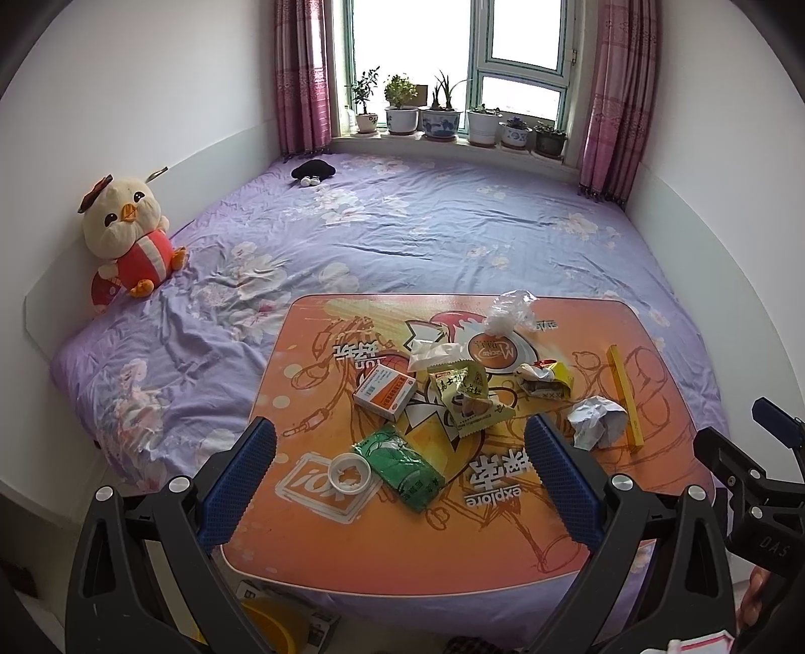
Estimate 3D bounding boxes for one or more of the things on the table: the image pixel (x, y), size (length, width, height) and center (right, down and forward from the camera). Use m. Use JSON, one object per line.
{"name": "gold snack wrapper", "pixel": [462, 386], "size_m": [0.080, 0.063, 0.045], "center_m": [0.067, 0.068, 0.302]}
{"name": "gold snack wrapper", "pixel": [549, 379], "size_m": [0.069, 0.034, 0.033], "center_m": [0.160, 0.059, 0.318]}

